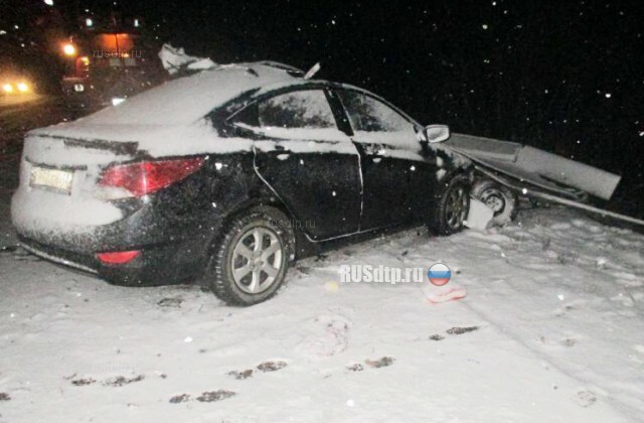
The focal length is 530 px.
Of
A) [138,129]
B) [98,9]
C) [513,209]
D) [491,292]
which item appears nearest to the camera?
[138,129]

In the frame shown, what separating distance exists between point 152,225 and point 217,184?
0.49 metres

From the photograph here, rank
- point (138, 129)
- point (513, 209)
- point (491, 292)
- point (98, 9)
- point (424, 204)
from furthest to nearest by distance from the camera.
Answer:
point (98, 9), point (513, 209), point (424, 204), point (491, 292), point (138, 129)

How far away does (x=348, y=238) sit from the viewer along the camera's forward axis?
4.46m

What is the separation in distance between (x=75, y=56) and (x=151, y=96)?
579 inches

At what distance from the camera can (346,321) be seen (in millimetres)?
3680

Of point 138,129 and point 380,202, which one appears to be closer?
point 138,129

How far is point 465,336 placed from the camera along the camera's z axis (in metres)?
3.51

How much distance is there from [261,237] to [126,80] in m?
11.4

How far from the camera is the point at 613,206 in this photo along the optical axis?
823 centimetres

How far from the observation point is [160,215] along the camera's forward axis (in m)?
3.21

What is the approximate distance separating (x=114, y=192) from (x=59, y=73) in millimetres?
30819

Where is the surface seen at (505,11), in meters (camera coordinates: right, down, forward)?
(4.10, -4.46, 11.84)

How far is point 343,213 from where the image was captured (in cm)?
432

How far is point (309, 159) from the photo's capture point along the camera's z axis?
399 centimetres

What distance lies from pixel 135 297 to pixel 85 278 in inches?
24.0

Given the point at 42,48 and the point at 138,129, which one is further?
the point at 42,48

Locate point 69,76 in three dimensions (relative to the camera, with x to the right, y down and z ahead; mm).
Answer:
(-7546, -4052, 15883)

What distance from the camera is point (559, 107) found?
10.7 m

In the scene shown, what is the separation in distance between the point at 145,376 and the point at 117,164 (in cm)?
124

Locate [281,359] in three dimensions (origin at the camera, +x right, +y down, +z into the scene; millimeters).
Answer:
(-247, 892, 3211)

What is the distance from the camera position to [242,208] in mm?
3623

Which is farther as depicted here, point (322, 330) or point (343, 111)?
point (343, 111)
